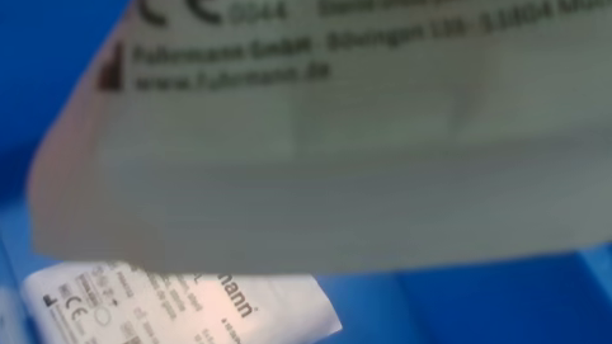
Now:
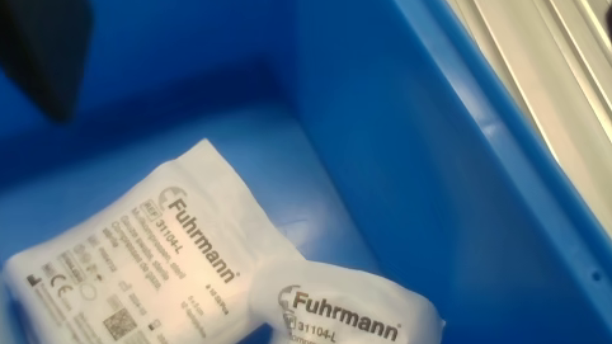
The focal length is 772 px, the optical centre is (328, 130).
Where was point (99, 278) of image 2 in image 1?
[115, 303]
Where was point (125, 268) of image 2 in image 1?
[141, 294]
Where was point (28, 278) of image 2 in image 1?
[44, 298]
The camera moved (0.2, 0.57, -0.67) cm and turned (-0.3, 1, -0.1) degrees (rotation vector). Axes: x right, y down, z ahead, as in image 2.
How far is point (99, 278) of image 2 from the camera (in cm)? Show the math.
Match in image 1: (115, 303)
Lens distortion: small
Without the rotation = (115, 303) rotated by (0.3, -1, 0.1) degrees = (100, 299)
Parallax in y = 299 - 278 = 21 px
Pixels from centre = 299 - 130 = 169 px
Depth = (focal length × move down - pixels from centre × move ahead) / parallax = (772 × 0.57 - 169 × (-0.67)) / 21 = (440.04 - (-113.23)) / 21 = 553.27 / 21 = 26.3 cm
